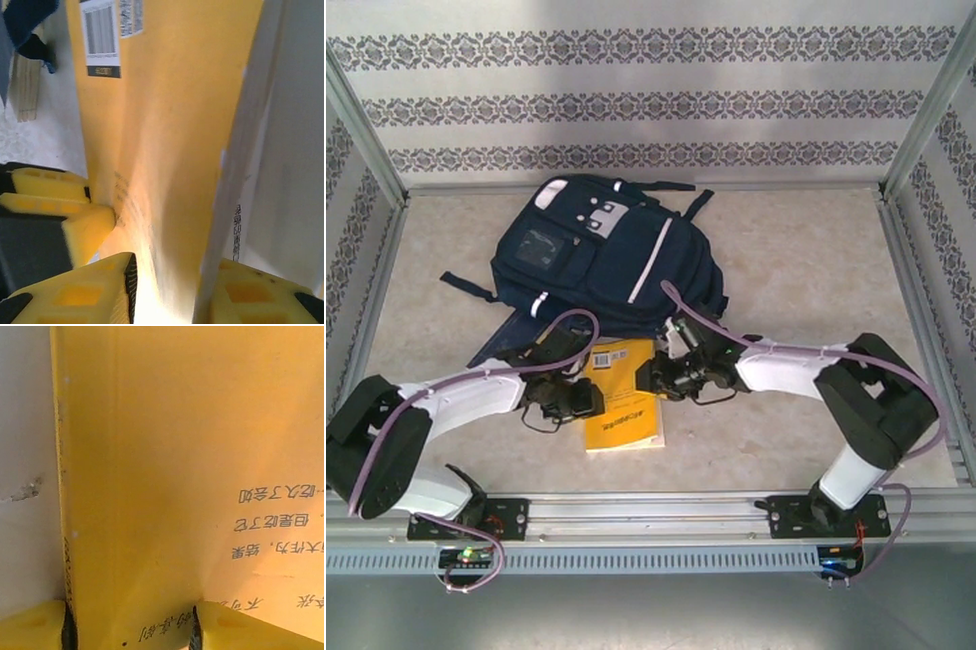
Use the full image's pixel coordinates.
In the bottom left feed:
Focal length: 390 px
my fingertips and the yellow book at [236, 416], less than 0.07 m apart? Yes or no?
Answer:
Yes.
